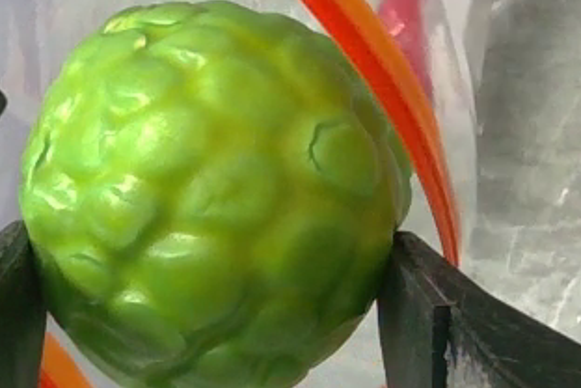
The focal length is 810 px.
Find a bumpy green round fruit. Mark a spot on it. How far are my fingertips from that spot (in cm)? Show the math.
Where the fingertips would meet: pixel (221, 251), depth ≈ 14.9 cm
Bumpy green round fruit: pixel (213, 185), depth ≈ 11.9 cm
Ahead = object depth - fingertip depth = 11.9 - 14.9 = -3.0 cm
Right of the fingertips ≈ 0.0 cm
Down from the fingertips ≈ -1.3 cm
Total distance = √(ahead² + right² + down²) = √((-3.0)² + 0.0² + (-1.3)²) = 3.3 cm
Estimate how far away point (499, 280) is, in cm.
35.1
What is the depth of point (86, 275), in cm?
12.4
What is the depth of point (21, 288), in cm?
12.6
